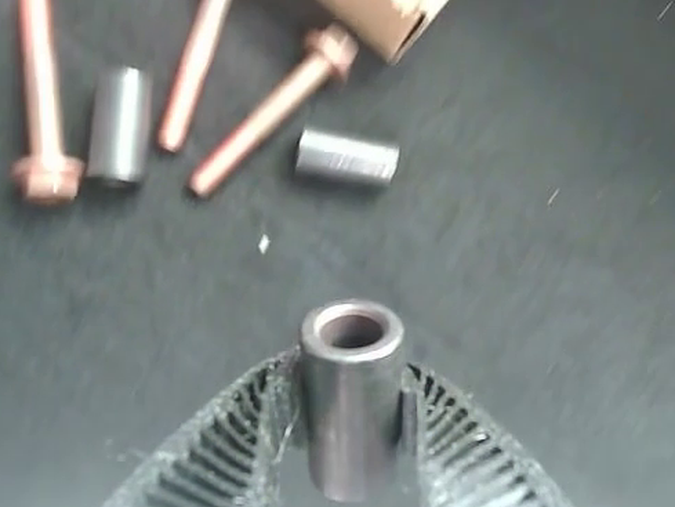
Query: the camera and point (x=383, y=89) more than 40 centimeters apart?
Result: Nope
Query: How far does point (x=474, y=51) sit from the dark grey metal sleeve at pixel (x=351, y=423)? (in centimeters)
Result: 20.1
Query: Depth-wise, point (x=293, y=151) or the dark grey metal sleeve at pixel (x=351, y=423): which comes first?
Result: dark grey metal sleeve at pixel (x=351, y=423)
